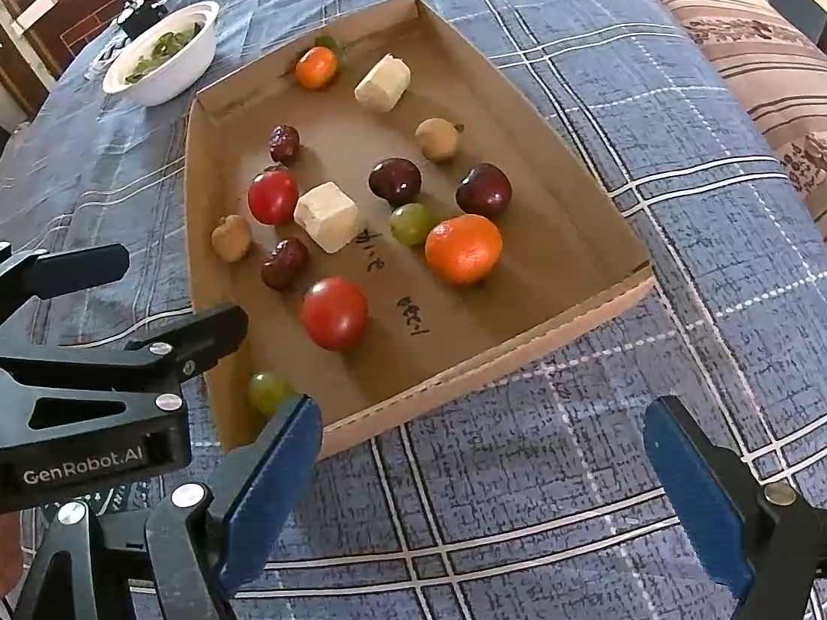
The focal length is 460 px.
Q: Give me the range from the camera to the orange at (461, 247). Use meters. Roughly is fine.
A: around 0.21m
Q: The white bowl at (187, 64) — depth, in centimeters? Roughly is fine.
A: around 35cm
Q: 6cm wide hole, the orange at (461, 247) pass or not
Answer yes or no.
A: yes
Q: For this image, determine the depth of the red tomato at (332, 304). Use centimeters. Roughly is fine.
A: around 21cm
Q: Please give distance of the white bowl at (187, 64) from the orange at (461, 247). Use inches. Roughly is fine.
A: around 15in
